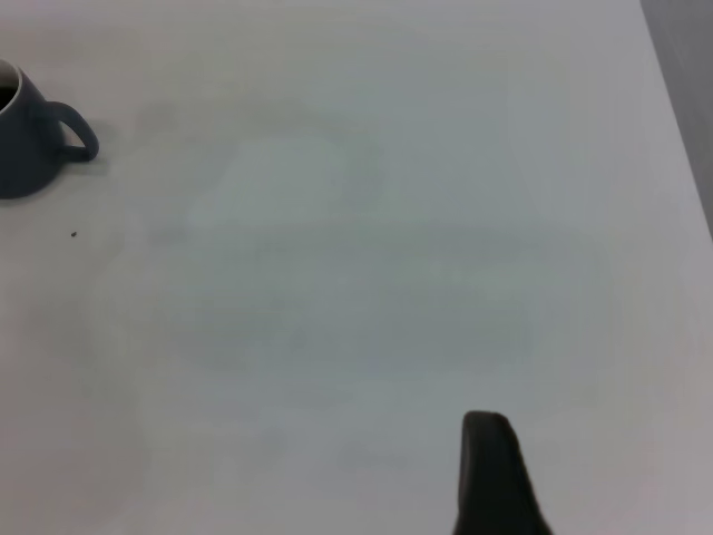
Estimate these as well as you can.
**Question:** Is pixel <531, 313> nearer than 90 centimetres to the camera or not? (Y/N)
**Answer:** Y.

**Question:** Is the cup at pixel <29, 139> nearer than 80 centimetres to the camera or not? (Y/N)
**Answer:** Y.

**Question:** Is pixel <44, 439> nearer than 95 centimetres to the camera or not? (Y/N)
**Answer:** Y.

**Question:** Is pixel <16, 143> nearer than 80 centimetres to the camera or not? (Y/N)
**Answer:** Y.

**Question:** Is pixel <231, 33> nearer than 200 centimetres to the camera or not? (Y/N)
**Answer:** Y.

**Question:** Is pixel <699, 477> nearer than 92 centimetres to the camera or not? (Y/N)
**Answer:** Y.

